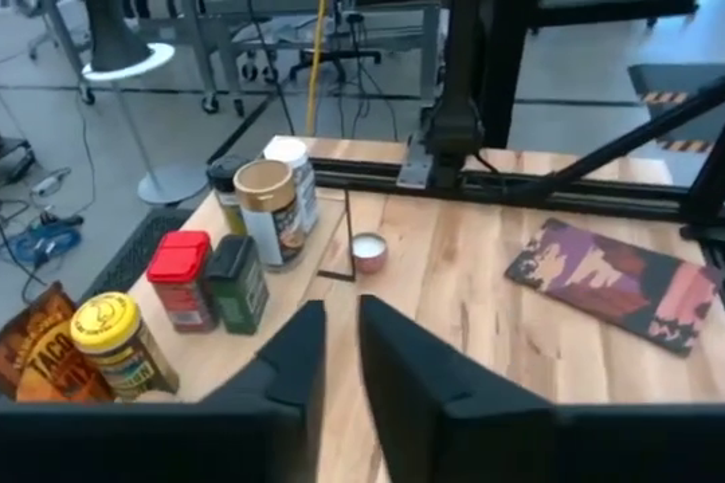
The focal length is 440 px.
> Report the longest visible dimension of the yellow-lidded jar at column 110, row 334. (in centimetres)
8.5 cm, roughly.
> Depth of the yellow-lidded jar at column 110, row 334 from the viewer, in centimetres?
Close to 30.7 cm.
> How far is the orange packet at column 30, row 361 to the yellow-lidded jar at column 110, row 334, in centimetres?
roughly 7.2 cm
